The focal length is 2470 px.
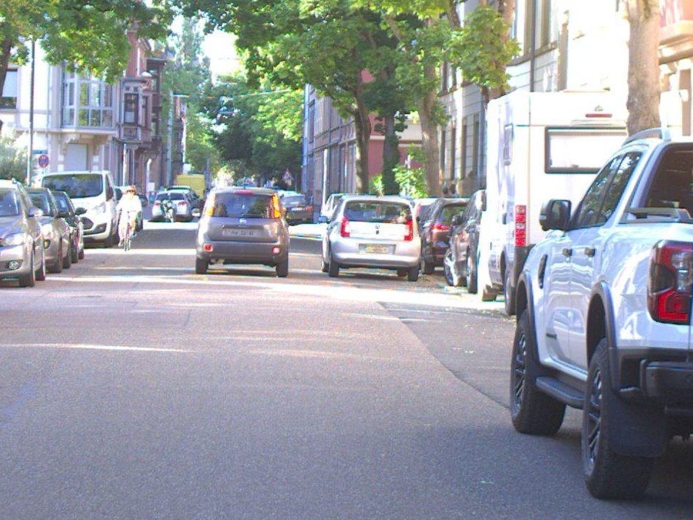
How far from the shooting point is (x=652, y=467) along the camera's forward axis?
12.0m

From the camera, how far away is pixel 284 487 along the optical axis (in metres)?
12.4

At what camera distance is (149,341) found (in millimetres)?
22892

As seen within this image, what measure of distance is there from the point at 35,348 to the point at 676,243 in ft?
37.6

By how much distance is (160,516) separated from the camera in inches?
442

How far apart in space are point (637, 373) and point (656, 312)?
39cm

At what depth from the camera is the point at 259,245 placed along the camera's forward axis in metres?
41.8

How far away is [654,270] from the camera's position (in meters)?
11.6

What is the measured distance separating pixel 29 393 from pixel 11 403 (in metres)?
0.57

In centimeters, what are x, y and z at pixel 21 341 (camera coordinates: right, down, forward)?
(-304, 75, 2304)

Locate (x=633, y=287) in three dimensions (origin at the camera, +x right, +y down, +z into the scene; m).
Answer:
(1.38, 0.13, 11.97)

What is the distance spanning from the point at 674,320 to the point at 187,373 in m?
8.80

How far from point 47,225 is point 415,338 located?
442 inches

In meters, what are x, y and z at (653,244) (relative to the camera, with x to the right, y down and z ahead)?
(1.46, -0.07, 11.80)

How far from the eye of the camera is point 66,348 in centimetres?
2188

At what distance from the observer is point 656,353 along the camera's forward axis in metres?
11.3

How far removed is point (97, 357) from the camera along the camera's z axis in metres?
21.0

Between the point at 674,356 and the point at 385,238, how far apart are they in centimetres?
3258
